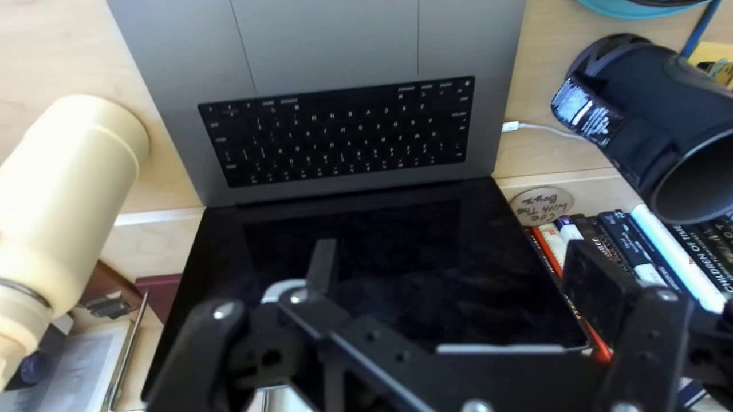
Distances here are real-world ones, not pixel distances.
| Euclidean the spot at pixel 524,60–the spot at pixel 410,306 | 26.8 cm |
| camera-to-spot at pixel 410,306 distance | 37.1 cm |
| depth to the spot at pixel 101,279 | 53.7 cm |
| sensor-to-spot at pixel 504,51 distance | 40.1 cm |
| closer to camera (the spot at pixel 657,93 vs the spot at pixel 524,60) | the spot at pixel 657,93 |
